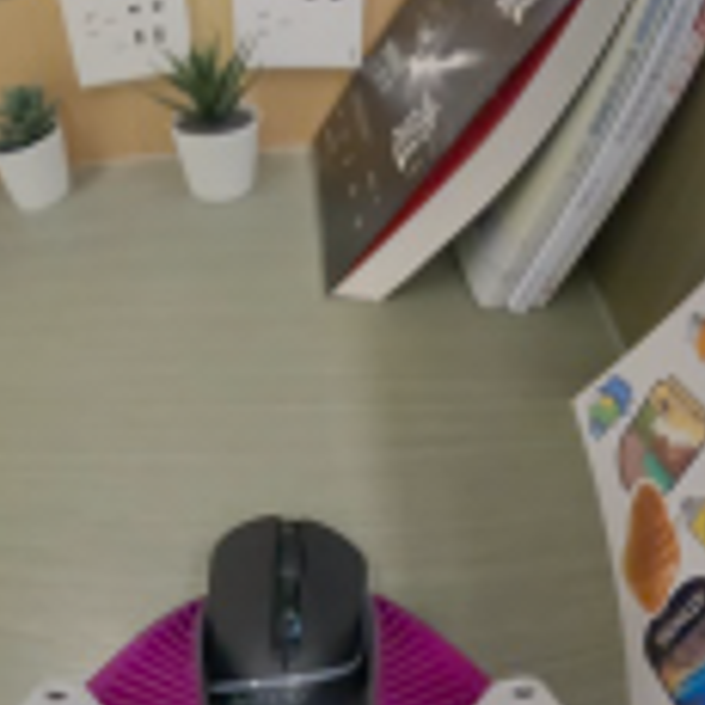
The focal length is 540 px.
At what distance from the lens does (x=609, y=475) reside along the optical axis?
0.766 feet

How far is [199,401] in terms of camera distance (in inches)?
9.92

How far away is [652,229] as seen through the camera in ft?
0.86

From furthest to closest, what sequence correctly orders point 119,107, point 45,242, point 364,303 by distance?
point 119,107
point 45,242
point 364,303

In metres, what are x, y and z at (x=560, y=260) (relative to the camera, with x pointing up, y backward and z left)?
(0.052, -0.278, -0.116)

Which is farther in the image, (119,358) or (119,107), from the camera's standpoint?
(119,107)

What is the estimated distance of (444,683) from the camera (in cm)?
10.0

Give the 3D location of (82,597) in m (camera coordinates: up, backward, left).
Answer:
(-0.102, -0.186, 0.110)

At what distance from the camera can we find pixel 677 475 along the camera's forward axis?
19.7 cm

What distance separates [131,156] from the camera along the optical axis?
0.38 metres

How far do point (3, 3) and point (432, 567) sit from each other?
0.44 m

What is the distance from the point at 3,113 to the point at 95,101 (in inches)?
2.83

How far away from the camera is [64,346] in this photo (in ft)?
0.88

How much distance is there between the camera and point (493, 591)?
0.21 m

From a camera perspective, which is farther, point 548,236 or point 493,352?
point 493,352

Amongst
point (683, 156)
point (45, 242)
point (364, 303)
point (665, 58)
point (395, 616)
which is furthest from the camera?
point (45, 242)

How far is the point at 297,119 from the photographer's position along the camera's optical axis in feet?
1.26

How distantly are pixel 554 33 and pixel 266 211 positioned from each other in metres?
0.22

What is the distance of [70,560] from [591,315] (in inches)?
12.43

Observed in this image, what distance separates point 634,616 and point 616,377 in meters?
0.11

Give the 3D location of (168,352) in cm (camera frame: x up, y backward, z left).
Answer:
(0.1, -26.9, 9.5)

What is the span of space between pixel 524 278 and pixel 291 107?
218 mm

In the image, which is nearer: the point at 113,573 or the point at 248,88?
the point at 113,573
